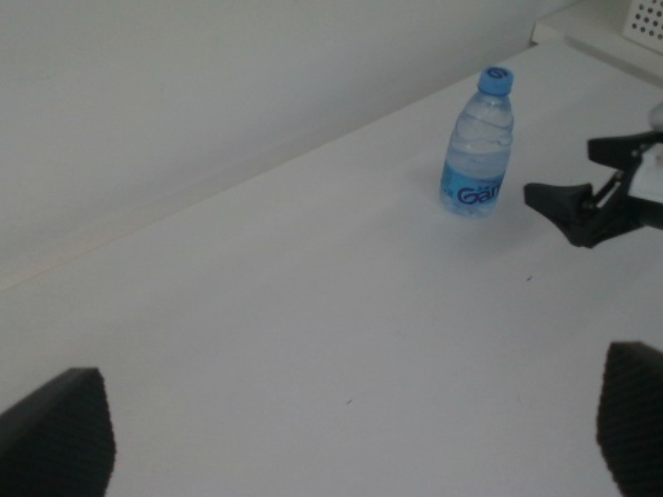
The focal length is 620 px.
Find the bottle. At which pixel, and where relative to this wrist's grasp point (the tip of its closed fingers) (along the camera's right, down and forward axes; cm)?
(478, 145), offset (14.3, -13.2, 50.7)

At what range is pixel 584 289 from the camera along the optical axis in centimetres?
60.1

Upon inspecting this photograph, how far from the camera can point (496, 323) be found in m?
0.571

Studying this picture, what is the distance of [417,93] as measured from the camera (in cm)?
88.1

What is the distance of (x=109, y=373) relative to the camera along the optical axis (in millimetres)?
542

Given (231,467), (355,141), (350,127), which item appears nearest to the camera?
(231,467)

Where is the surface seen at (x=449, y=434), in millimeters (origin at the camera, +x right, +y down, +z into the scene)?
(95, 149, 501)

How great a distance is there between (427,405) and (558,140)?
1.309 feet

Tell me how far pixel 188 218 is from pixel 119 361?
182 mm

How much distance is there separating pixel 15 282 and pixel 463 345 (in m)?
0.468

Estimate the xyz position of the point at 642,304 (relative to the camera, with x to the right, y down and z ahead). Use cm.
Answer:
(29.4, 5.3, 59.1)

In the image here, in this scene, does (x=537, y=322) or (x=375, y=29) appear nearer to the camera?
(x=537, y=322)

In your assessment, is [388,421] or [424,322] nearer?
[388,421]

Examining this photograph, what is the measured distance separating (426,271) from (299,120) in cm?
28.2

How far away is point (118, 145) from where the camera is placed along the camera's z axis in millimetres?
647

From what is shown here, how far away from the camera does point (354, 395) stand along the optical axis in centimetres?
52.5

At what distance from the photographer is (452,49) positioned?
2.850 ft

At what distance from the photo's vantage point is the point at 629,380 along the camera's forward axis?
10.8cm
